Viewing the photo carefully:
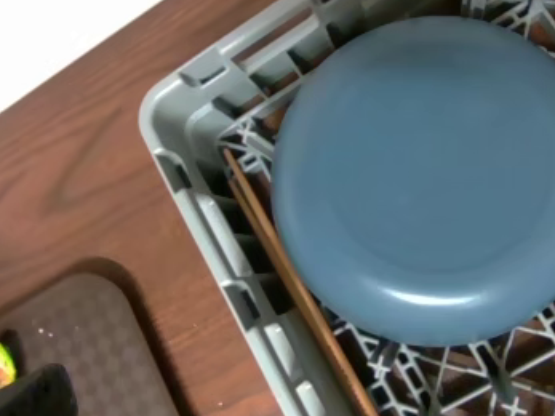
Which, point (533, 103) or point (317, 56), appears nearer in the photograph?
point (533, 103)

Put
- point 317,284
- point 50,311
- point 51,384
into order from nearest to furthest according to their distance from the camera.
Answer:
point 51,384 → point 317,284 → point 50,311

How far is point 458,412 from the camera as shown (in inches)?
13.48

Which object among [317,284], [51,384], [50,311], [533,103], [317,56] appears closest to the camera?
[51,384]

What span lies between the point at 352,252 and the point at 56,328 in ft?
0.977

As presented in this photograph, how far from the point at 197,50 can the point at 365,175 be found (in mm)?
234

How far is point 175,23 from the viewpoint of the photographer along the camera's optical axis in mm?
456

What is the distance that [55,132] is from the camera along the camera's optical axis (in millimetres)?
482

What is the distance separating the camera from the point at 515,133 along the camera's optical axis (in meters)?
0.257

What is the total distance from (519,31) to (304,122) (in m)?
0.184

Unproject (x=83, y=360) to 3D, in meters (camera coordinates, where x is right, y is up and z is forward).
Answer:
(-0.159, -0.127, 0.442)

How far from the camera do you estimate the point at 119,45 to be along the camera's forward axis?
471 millimetres

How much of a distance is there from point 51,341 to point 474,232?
0.364m

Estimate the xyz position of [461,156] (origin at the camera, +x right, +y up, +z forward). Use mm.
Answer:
(96, 27, 263)

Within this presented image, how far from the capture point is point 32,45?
17.59 inches

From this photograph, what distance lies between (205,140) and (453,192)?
0.201m

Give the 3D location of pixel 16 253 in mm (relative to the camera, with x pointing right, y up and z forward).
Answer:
(-230, -41, 480)

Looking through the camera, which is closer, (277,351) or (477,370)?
(277,351)

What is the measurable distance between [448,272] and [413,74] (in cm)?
10.7

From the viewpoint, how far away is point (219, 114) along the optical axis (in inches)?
15.36

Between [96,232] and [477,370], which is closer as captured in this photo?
[477,370]

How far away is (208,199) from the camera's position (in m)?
0.351

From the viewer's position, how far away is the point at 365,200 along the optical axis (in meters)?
0.276
